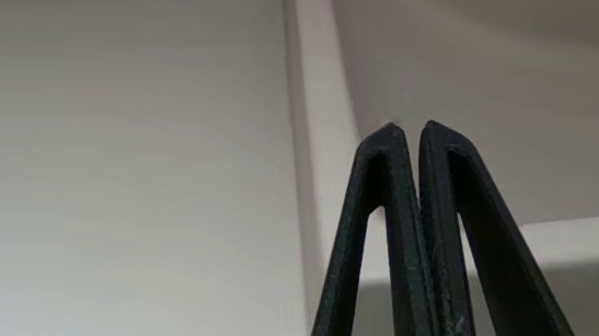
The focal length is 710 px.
* **the counter near (31,192) depth (from camera):** 30.2 cm
* **distant one of the spot at (289,129), the spot at (517,20):** The spot at (517,20)
* **the spot at (57,81) depth estimate:** 36.8 cm
* **Euclidean distance the counter near (31,192) to the spot at (289,129):** 11.2 cm
